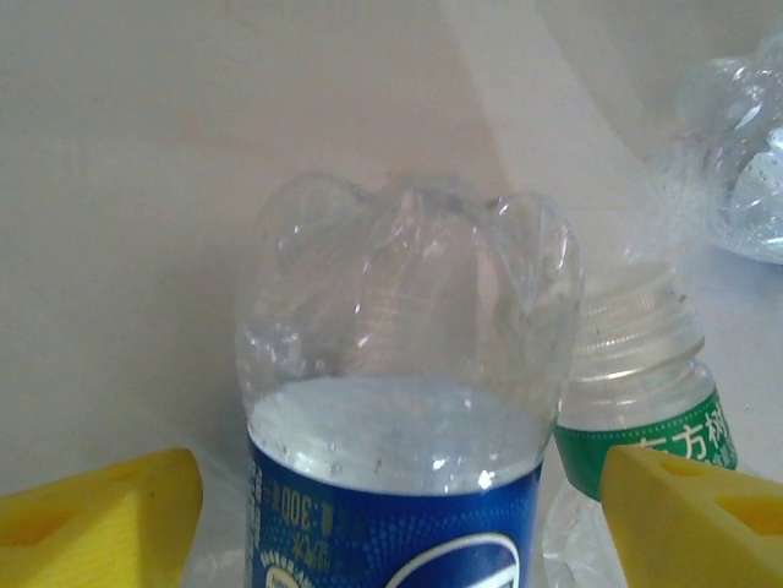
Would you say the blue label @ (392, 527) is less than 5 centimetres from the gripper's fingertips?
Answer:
yes
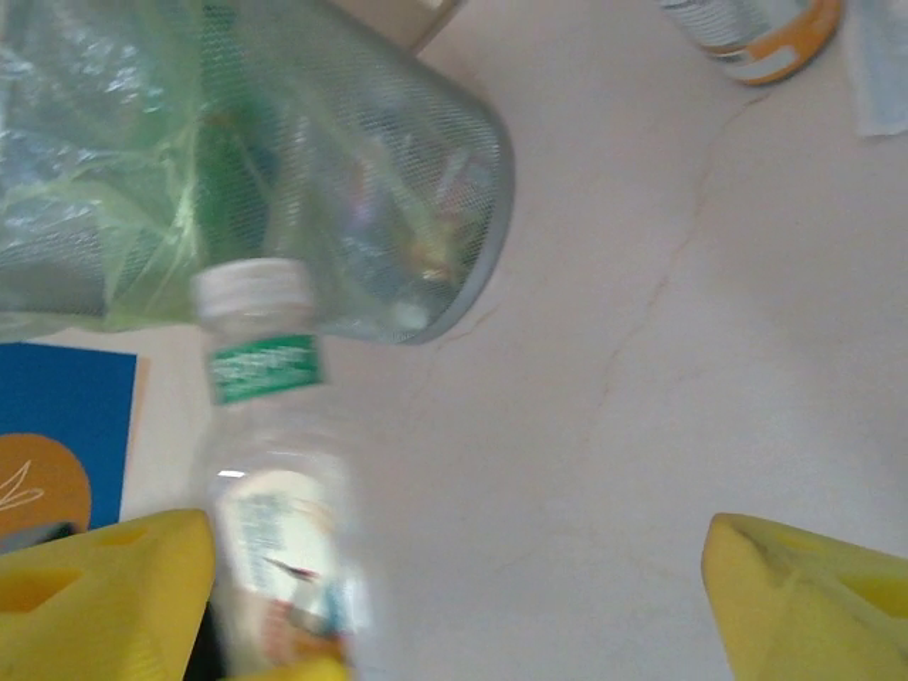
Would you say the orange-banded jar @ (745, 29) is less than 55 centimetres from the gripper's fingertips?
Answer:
yes
